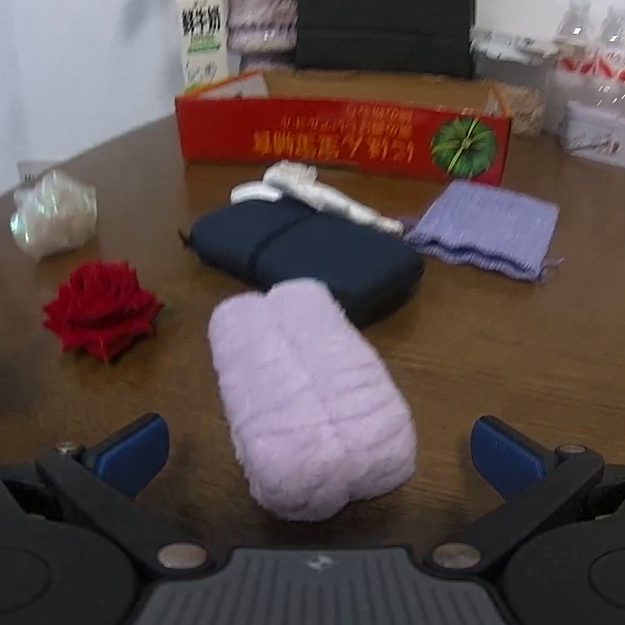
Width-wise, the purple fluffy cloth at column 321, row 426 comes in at 2.1 inches.
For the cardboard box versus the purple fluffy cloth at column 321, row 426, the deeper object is the cardboard box.
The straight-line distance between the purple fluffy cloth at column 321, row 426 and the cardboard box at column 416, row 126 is 12.6 inches.
